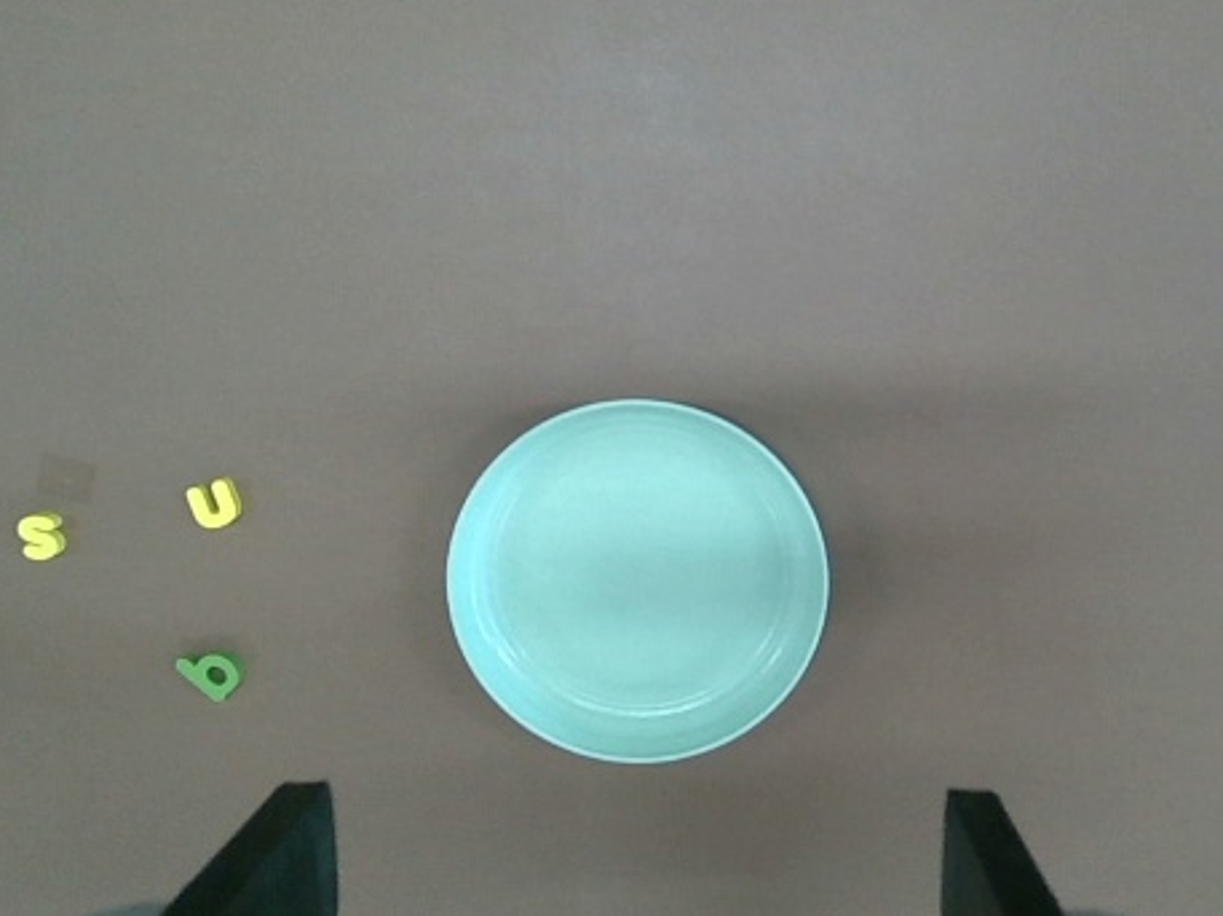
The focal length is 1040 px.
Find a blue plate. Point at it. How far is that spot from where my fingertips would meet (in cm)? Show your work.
Where the fingertips would meet: at (650, 815), depth: about 16.4 cm
Blue plate: at (638, 579), depth: about 56.1 cm
Forward = object depth - fingertip depth = 56.1 - 16.4 = 39.7 cm
Right of the fingertips: about -3.3 cm
Down from the fingertips: about 1.7 cm
Straight-line distance = sqrt(forward^2 + right^2 + down^2) = sqrt(39.7^2 + (-3.3)^2 + 1.7^2) = 39.9 cm
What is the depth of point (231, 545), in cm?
56.2
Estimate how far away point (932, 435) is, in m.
0.551
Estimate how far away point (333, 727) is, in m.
0.582
